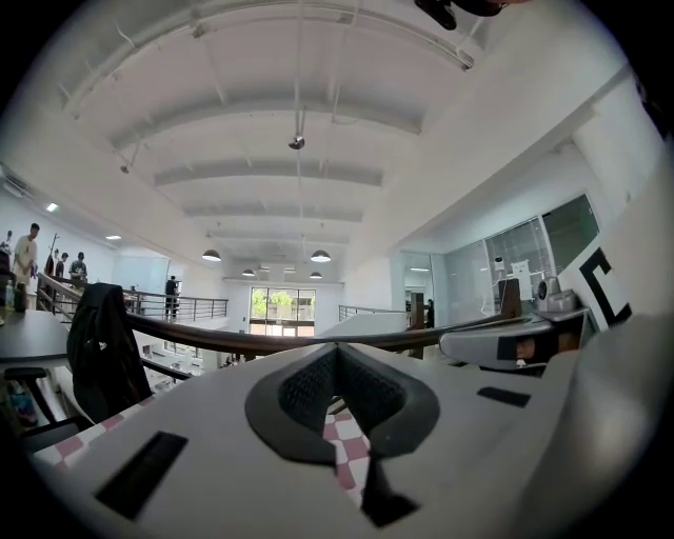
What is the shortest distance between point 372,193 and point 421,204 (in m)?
1.89

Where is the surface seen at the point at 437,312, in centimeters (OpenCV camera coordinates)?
(260.2, 115.6, 362.7)

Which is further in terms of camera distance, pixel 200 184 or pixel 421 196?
pixel 200 184

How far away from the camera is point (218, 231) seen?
4919 mm

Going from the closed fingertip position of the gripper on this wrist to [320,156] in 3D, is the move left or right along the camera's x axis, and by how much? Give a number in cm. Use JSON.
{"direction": "left", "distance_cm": 32.4}

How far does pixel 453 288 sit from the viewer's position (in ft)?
11.69

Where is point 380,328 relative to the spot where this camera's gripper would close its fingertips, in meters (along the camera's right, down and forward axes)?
(0.619, 0.825, 2.027)

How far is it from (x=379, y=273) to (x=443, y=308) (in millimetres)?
1983

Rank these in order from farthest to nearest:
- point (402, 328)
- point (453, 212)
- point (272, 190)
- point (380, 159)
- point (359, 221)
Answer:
point (359, 221) > point (272, 190) > point (380, 159) > point (402, 328) > point (453, 212)

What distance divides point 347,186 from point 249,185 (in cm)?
238.7

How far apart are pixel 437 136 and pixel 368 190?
83.36 inches

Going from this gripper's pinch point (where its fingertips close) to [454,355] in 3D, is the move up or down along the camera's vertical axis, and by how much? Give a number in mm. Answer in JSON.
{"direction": "down", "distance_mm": 22}

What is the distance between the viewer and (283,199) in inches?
159.03

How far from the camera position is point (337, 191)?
3697 millimetres

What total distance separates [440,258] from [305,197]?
13.080 ft

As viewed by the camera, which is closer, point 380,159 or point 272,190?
point 380,159

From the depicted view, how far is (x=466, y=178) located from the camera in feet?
4.37

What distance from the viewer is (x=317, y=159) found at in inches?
112.37

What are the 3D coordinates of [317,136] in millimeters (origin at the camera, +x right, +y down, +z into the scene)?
(-333, -2289, 2298)

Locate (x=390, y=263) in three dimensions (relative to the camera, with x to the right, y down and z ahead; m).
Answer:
(1.235, -0.088, 3.562)

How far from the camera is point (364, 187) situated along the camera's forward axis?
11.692ft

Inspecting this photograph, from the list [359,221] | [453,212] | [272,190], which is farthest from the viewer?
[359,221]

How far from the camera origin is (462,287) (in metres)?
3.29

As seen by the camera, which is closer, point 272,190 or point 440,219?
point 440,219

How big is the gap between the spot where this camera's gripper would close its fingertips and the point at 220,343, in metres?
0.63

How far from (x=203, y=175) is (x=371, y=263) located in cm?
479.1

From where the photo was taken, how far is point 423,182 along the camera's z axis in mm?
2039
